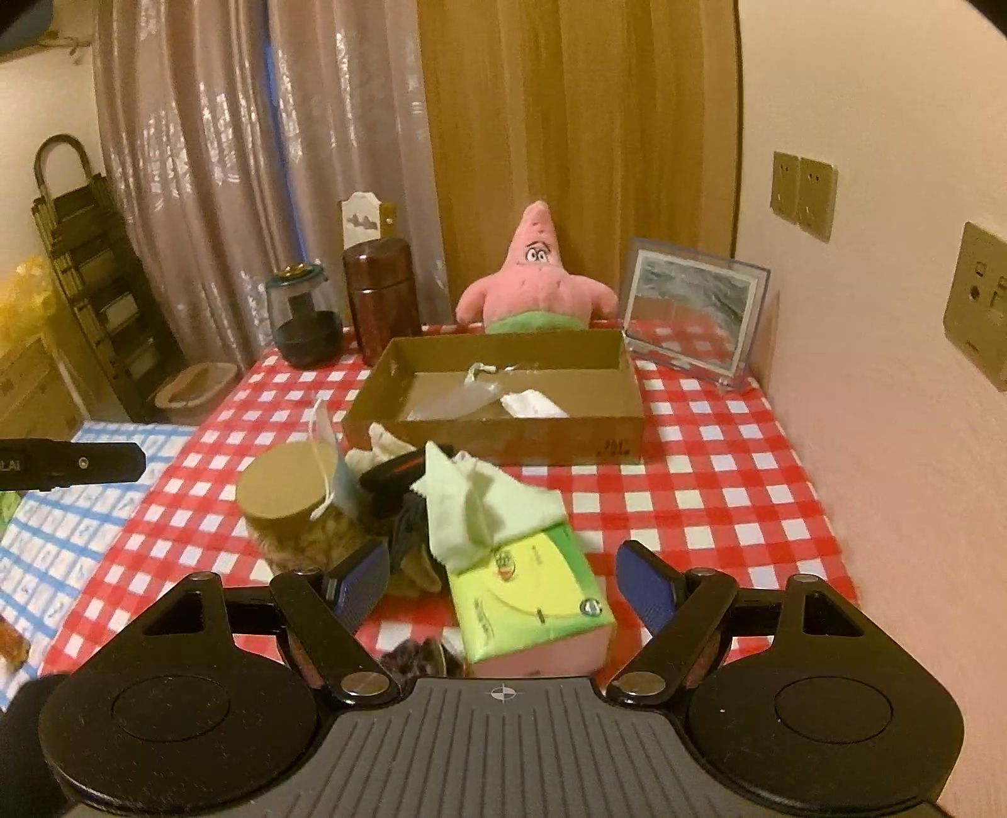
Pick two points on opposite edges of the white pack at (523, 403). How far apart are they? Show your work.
Physical size ~ 6.8 cm
Edges: (501, 403), (556, 403)
Size in the image = 556 - 501 = 55 px
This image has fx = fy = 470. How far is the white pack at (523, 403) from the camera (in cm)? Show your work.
Distance from the camera = focal length * physical size / size in the image = 470 * 6.8 / 55 = 58.1 cm
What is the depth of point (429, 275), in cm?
164.1
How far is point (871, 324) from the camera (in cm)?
33.4
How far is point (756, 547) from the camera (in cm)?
39.8
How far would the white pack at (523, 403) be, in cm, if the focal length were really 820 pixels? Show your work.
Distance from the camera = focal length * physical size / size in the image = 820 * 6.8 / 55 = 101.4 cm
